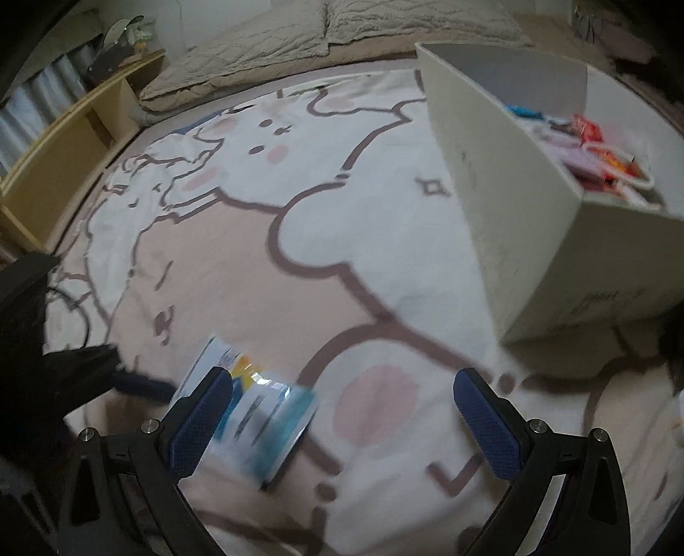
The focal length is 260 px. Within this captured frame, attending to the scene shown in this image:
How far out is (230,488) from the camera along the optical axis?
11.7 centimetres

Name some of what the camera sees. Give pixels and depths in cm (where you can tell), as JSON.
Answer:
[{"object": "quilted blanket", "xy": [384, 21]}, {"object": "sachet", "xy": [260, 419], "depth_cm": 13.6}, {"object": "cream open box", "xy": [513, 205], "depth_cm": 9.0}, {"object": "wooden shelf", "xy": [64, 158]}, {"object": "black cable", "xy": [71, 301]}]

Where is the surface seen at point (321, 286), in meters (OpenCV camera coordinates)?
(-0.015, -0.005, 0.177)

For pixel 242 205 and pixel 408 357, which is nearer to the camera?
pixel 408 357

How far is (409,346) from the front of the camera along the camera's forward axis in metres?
0.145

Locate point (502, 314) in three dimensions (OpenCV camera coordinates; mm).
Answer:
(86, 11, 124)

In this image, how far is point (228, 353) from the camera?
16.4 centimetres

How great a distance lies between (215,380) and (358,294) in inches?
4.07

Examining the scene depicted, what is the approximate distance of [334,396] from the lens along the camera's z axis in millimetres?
139

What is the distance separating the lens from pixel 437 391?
12.8cm

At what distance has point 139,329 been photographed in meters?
0.194

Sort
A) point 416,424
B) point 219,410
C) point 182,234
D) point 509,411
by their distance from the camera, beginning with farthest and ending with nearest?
1. point 182,234
2. point 416,424
3. point 219,410
4. point 509,411

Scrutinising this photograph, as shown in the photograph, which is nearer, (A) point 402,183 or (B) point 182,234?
(A) point 402,183

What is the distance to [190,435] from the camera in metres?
0.065

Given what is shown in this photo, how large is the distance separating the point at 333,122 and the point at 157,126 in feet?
2.616

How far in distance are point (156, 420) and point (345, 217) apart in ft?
0.613

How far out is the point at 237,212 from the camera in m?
0.240

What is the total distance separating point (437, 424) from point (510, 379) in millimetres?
49
